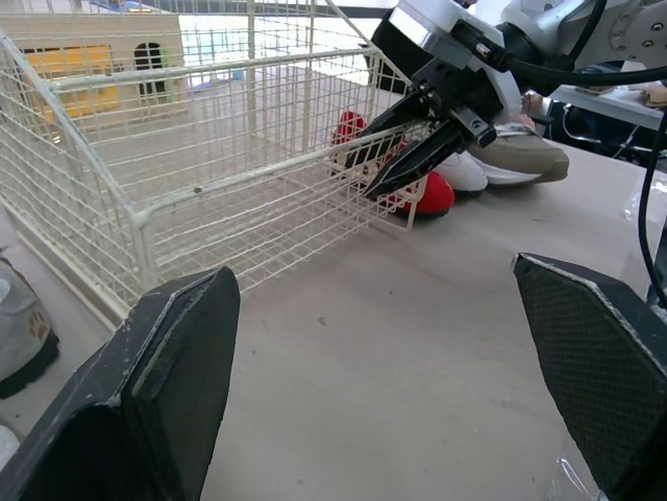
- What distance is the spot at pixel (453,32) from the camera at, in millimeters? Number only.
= 232
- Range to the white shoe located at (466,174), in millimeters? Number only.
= 440
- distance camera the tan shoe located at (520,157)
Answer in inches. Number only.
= 17.4
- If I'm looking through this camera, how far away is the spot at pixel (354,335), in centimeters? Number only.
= 27.2
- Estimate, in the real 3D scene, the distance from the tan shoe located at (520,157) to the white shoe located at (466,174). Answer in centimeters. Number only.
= 6.3
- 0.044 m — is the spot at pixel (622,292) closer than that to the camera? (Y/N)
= N
